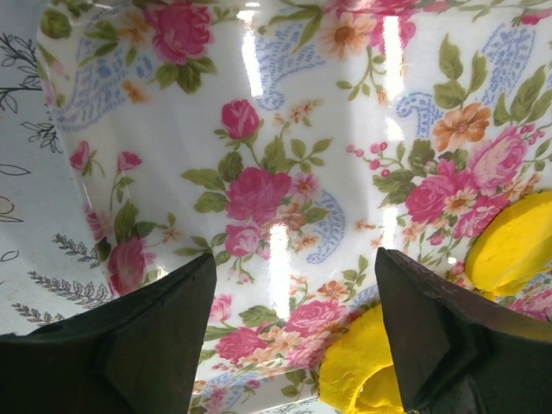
the irregular yellow dough at (526,236) distance from fingertips - 0.127 m
